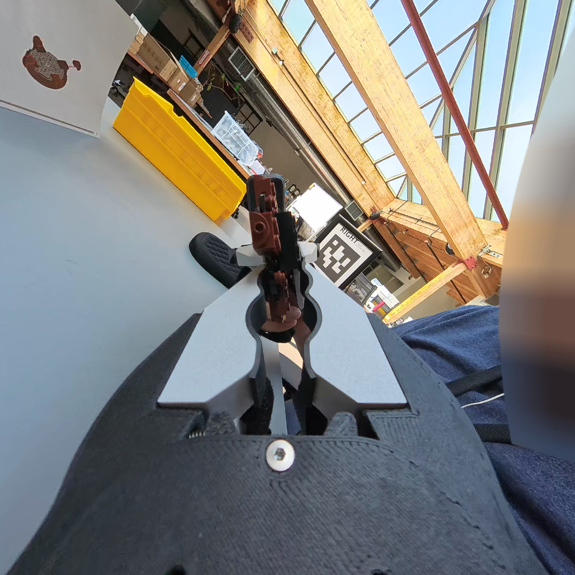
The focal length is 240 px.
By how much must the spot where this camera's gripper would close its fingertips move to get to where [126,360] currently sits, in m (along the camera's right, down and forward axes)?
(-0.121, 0.069, 0.029)

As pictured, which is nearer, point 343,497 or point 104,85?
point 343,497

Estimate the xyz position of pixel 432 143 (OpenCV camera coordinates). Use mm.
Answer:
(2506, -2501, 4176)

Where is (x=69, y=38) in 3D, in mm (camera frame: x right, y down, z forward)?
(-271, -310, 301)

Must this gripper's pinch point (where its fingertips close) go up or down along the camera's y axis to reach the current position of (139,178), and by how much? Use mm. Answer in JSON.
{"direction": "up", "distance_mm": 178}

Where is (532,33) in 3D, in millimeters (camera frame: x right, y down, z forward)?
(4153, -4295, 4087)

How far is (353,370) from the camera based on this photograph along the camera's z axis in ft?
0.236

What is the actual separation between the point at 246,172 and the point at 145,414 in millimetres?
1816

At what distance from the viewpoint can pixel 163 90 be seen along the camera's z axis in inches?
146.11

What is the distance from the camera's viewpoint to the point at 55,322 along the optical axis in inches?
6.38

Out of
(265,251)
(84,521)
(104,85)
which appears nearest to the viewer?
(84,521)

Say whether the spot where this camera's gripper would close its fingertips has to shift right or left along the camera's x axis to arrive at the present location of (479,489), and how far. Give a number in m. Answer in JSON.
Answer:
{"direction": "right", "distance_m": 0.039}

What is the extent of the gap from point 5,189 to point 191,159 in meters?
0.380

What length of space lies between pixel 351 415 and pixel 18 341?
189 mm

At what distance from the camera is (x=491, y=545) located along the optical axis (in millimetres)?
39

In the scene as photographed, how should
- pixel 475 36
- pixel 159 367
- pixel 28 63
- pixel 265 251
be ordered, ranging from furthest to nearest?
pixel 475 36 → pixel 28 63 → pixel 265 251 → pixel 159 367

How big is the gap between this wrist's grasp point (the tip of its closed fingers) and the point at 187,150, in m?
0.506

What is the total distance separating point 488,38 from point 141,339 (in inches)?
304.26

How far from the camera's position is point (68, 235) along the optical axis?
0.720ft

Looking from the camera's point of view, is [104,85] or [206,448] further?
[104,85]

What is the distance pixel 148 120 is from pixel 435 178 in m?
5.242

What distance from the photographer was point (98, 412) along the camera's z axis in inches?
5.77

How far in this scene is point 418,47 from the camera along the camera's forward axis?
4.852 m

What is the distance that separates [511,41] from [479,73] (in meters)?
0.648

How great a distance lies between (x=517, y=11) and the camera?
4.144 m

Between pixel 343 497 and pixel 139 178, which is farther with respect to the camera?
pixel 139 178

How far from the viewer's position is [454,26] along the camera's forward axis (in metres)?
4.883
